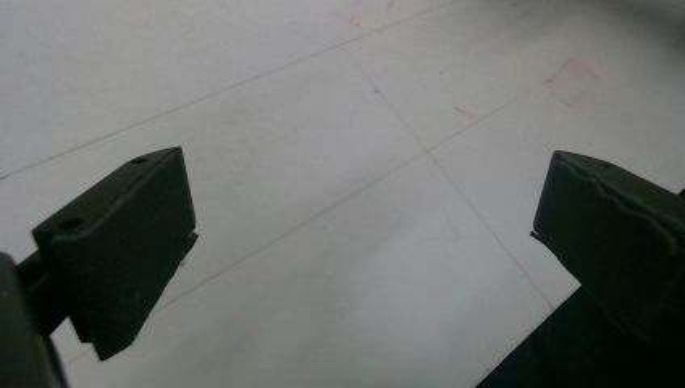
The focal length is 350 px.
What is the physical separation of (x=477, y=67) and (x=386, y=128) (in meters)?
0.089

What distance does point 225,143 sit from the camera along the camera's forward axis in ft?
0.620

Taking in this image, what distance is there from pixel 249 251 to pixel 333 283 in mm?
43

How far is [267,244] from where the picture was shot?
0.171 m

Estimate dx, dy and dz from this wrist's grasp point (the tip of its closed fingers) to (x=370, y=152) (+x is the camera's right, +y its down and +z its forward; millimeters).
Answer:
(11, -19, 94)

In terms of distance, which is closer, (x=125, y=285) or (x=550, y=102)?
(x=125, y=285)

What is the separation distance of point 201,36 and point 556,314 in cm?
25.7

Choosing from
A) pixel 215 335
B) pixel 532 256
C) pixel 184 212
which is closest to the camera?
pixel 184 212

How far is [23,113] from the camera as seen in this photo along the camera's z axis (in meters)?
0.178

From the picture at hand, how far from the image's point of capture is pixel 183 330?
150 millimetres

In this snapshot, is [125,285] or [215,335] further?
[215,335]

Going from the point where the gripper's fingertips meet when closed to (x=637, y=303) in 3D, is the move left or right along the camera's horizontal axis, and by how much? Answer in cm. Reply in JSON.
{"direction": "right", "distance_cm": 5.0}

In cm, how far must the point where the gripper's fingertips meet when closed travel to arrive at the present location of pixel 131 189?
6.1

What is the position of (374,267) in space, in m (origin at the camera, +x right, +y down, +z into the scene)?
(0.016, 0.037, 0.175)

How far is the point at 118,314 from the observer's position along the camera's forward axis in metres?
0.064

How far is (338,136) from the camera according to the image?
20.2 centimetres

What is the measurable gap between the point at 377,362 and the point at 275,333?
48mm

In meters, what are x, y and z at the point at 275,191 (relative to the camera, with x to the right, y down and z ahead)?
(-0.035, -0.001, 0.183)

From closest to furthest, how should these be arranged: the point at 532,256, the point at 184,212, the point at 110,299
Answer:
the point at 110,299
the point at 184,212
the point at 532,256

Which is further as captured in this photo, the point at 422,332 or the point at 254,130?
the point at 254,130

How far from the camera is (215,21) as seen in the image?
0.222m

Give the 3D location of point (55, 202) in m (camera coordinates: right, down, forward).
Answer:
(-0.134, 0.004, 0.163)

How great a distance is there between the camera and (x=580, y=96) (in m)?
0.248

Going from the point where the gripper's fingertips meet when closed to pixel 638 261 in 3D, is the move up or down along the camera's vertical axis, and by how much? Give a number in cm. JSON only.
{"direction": "down", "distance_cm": 1.7}

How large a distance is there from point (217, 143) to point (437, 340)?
0.150 metres

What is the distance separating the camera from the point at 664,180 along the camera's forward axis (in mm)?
230

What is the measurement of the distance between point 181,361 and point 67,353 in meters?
0.043
